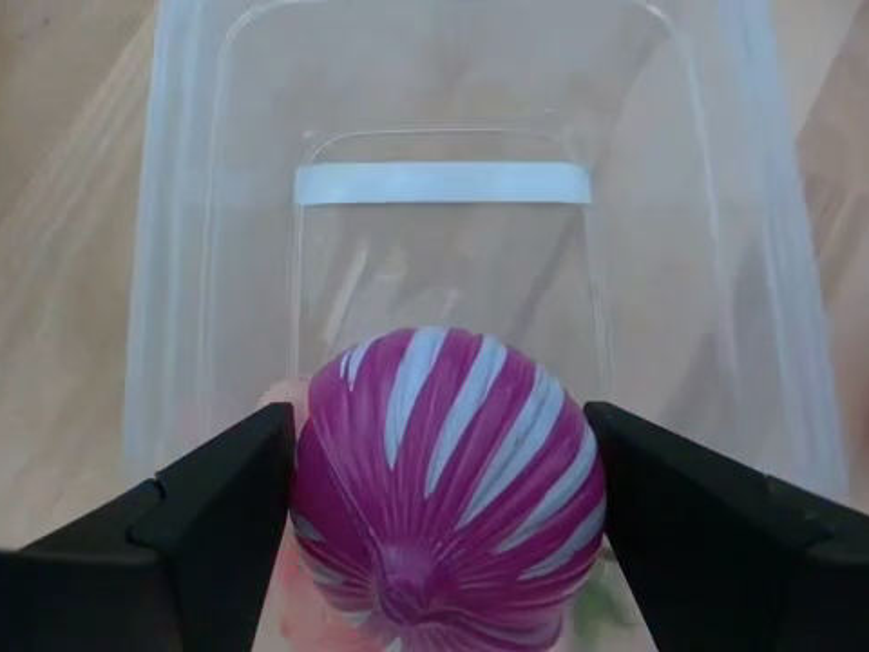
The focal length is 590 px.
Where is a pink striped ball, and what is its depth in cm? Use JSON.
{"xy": [451, 504], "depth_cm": 8.1}
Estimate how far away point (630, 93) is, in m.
0.169
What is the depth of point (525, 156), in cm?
16.5
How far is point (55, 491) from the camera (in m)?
0.149
